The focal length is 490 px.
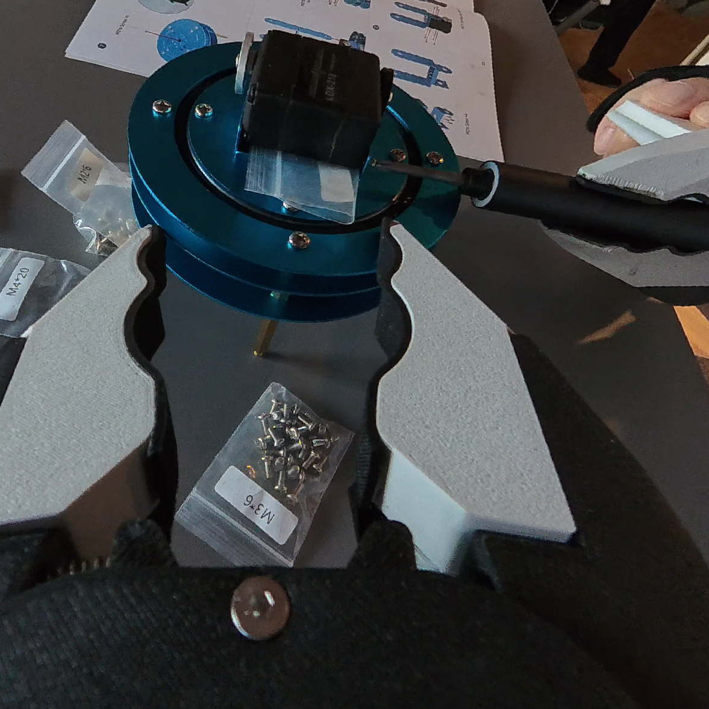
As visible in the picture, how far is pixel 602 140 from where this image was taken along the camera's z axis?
25.3cm

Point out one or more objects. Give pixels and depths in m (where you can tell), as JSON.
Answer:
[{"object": "screwdriver", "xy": [634, 222], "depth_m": 0.180}, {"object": "small clear bag", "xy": [298, 184]}, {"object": "black servo block", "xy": [312, 97], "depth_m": 0.133}]

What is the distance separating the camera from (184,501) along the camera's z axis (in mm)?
170

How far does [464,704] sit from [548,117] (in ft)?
1.304

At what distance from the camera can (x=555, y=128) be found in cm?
35.9

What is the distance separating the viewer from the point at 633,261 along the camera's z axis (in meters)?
0.202

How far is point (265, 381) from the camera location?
0.200m

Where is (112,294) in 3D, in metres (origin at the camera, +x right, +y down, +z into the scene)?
(-0.051, -0.013, 0.094)

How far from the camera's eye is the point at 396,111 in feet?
0.604

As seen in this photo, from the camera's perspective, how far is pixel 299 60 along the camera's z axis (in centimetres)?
14.0

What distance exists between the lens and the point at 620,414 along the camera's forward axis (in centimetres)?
25.4

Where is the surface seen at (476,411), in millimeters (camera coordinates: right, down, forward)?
(18, 8, 83)
